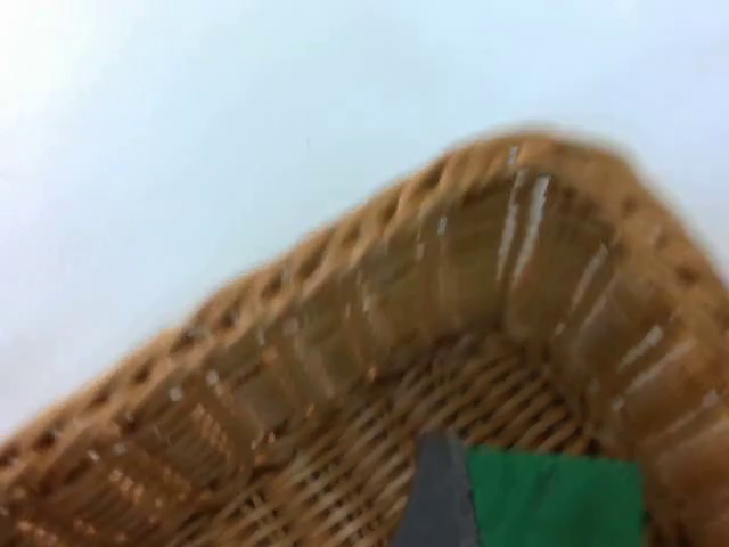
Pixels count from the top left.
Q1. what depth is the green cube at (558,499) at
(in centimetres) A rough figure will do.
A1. 16 cm

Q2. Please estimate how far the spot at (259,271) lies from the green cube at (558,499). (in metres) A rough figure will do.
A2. 0.09 m

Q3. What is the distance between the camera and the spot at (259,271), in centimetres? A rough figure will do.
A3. 18 cm

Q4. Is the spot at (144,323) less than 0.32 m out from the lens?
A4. yes

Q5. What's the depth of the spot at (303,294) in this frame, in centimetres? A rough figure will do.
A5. 18 cm

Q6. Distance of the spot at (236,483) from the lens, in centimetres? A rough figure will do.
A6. 22 cm

